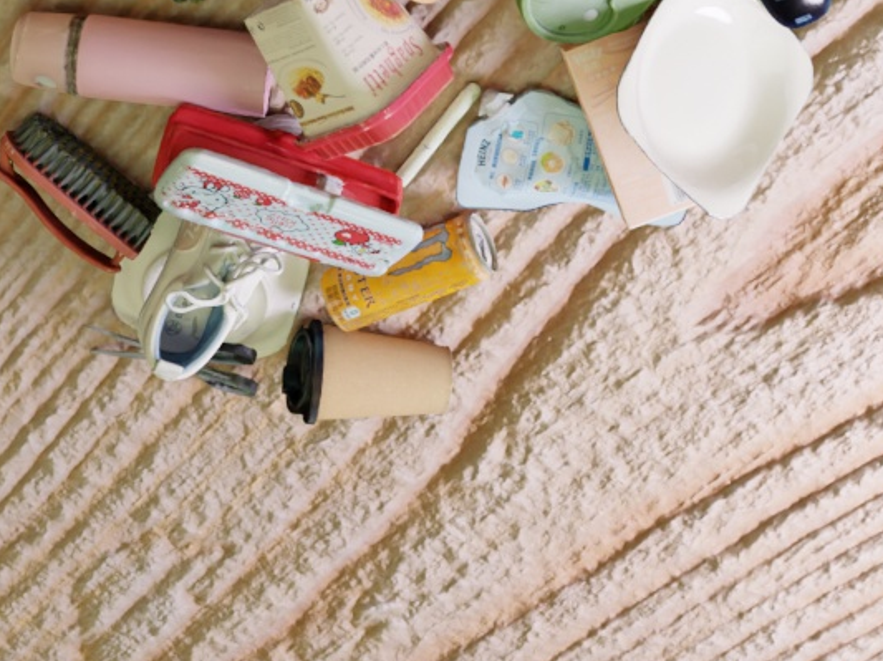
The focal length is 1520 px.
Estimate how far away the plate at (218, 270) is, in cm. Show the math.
Edge pixels: (120, 265), (295, 325)
Actual size parallel to the image plane ≈ 16.1 cm
Apparent size = √((295 − 120)² + (325 − 265)²) = 185 px
Depth = focal length × actual size / apparent size = 1520 × 16.1 / 185 = 132.3 cm
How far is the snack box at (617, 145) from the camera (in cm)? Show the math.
Edge pixels: (603, 37), (662, 222)
Actual size parallel to the image plane ≈ 15.3 cm
Apparent size = √((662 − 603)² + (222 − 37)²) = 194 px
Depth = focal length × actual size / apparent size = 1520 × 15.3 / 194 = 119.9 cm
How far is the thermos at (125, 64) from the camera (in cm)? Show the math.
Edge pixels: (11, 48), (273, 79)
Actual size parallel to the image plane ≈ 20.7 cm
Apparent size = √((273 − 11)² + (79 − 48)²) = 264 px
Depth = focal length × actual size / apparent size = 1520 × 20.7 / 264 = 119.2 cm
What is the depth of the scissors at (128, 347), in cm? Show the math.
Edge pixels: (91, 352), (254, 380)
Actual size parallel to the image plane ≈ 14.8 cm
Apparent size = √((254 − 91)² + (380 − 352)²) = 165 px
Depth = focal length × actual size / apparent size = 1520 × 14.8 / 165 = 136.3 cm
